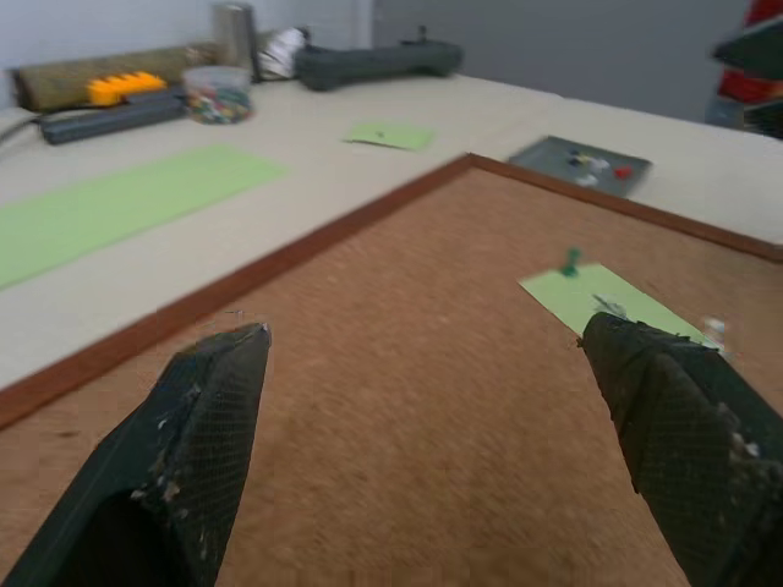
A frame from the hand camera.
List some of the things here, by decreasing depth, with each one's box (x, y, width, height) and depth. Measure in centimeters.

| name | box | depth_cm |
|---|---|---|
| silver metal cylinder | [213, 2, 48, 81] | 56.7 |
| yellow tool | [88, 72, 78, 34] | 47.9 |
| brown rolled mat | [12, 43, 203, 68] | 46.5 |
| clear plastic container | [184, 66, 69, 59] | 44.9 |
| small green paper | [345, 122, 89, 30] | 44.6 |
| gray tray | [508, 136, 144, 62] | 40.9 |
| green push pin | [560, 248, 21, 30] | 24.7 |
| long green paper | [520, 264, 192, 82] | 22.6 |
| brown rolled mat | [0, 170, 783, 417] | 16.7 |

